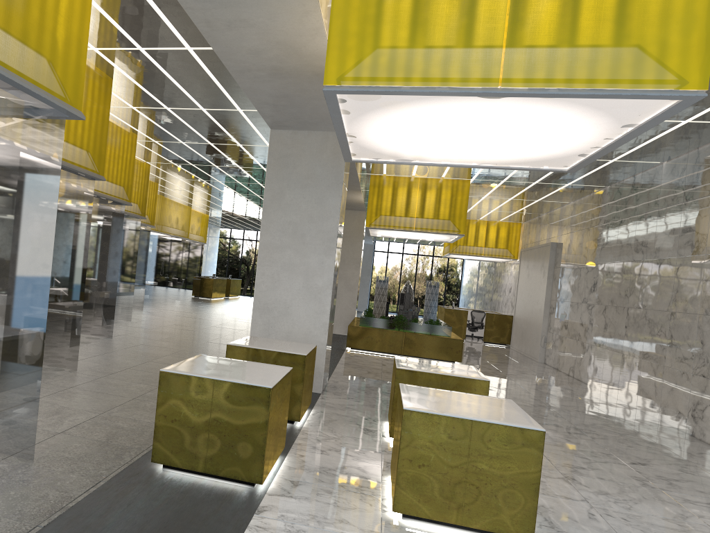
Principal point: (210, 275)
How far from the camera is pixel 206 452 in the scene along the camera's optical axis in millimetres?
6496

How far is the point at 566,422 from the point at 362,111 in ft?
29.6

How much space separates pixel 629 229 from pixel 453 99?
13461 mm

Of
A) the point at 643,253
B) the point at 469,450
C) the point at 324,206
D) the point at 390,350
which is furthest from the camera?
the point at 390,350

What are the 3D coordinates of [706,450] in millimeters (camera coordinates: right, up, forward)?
(8772, -3107, 10501)

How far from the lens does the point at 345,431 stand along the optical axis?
9293mm

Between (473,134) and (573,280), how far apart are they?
16.2m

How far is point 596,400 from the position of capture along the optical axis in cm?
1488

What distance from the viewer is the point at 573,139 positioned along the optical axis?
6.47 m

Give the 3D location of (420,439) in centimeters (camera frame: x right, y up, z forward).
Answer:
(207, -163, 587)

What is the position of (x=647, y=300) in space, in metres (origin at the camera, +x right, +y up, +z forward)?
(10.47, -0.61, 14.21)

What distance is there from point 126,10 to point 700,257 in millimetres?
12165

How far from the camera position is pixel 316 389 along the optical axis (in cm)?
1216

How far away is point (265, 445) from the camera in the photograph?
631 cm

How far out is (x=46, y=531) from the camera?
500 centimetres

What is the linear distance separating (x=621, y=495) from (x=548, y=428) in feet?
12.0

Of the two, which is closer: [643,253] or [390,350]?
[643,253]

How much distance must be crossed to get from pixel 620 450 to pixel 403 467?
643 centimetres

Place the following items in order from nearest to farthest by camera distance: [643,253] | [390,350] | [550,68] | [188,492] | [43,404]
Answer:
[550,68] < [188,492] < [43,404] < [643,253] < [390,350]

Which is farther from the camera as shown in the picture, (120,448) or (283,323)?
(283,323)

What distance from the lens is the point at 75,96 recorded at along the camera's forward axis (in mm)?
6491

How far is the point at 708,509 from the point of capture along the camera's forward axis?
7.30 metres

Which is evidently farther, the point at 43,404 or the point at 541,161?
the point at 43,404
